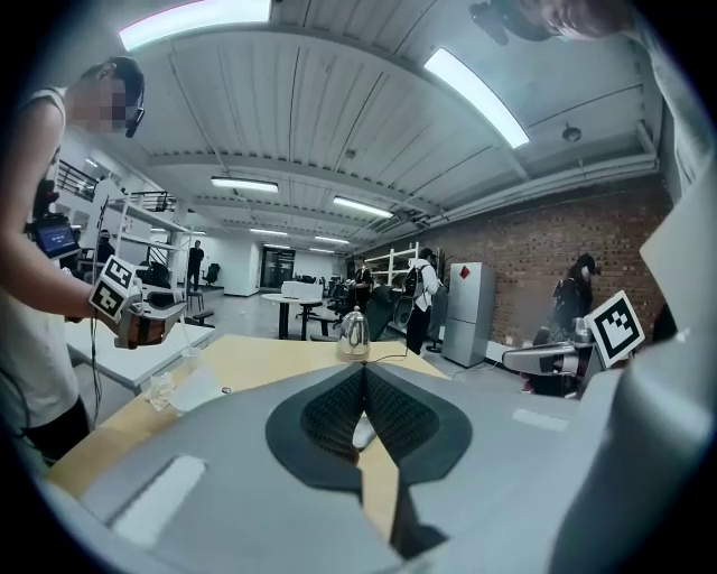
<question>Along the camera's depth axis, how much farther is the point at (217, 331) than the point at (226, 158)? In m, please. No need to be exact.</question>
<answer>The gap is 0.7 m.</answer>
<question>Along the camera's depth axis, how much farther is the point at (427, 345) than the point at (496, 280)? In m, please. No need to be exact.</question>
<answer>The gap is 0.6 m.</answer>
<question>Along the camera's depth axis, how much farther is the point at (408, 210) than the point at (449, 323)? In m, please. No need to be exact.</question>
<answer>The gap is 1.2 m.</answer>
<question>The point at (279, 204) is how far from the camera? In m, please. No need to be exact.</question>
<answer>Around 3.7 m.</answer>
